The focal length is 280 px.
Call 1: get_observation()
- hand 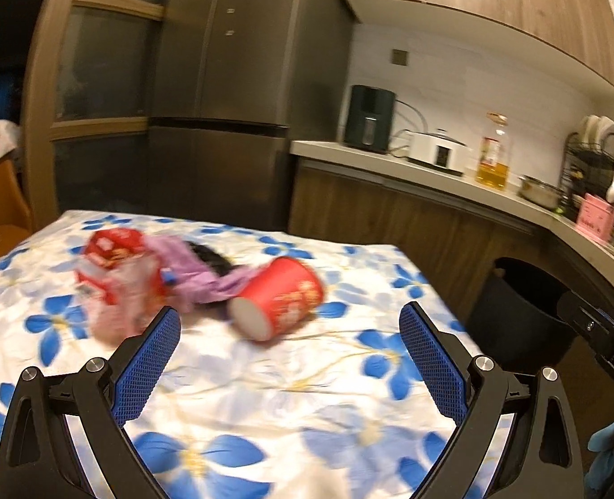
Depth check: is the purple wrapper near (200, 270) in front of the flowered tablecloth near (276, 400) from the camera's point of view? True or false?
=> False.
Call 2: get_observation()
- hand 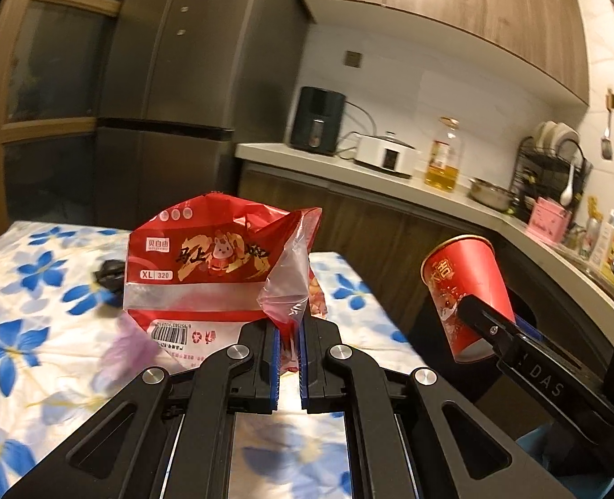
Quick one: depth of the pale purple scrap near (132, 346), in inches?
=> 9.2 inches.
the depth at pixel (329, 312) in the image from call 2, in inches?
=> 16.4 inches.
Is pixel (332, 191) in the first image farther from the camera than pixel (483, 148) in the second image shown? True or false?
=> False.
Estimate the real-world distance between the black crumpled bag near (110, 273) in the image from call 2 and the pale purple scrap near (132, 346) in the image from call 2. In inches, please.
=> 3.3 inches.
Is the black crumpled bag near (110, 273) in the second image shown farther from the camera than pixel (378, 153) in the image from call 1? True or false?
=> False.
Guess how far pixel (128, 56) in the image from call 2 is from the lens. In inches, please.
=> 27.9 inches.
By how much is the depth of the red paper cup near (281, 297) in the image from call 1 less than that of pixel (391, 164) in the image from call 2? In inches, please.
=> 30.7 inches.
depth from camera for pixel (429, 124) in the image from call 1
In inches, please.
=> 46.7 inches.
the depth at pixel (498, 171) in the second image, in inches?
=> 47.3 inches.
